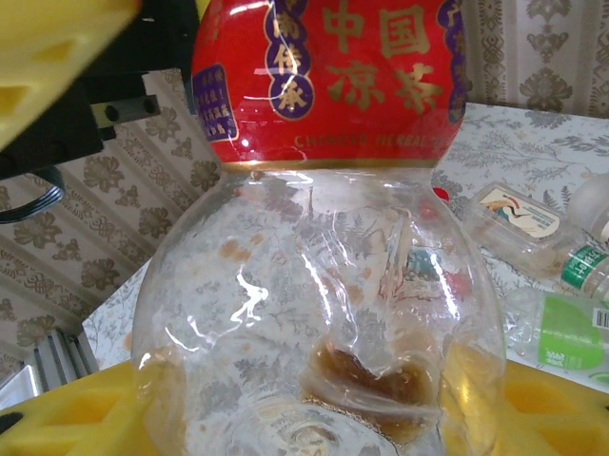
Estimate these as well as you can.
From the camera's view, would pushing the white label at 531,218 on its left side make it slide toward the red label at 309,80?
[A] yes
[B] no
B
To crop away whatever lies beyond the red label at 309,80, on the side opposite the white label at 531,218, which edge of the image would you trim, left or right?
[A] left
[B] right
A
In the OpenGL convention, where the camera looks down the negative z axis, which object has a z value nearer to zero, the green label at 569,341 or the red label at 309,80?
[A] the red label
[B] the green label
A
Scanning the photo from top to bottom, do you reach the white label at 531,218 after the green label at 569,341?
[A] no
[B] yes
A
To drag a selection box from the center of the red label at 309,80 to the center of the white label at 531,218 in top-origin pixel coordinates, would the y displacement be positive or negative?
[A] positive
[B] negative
A
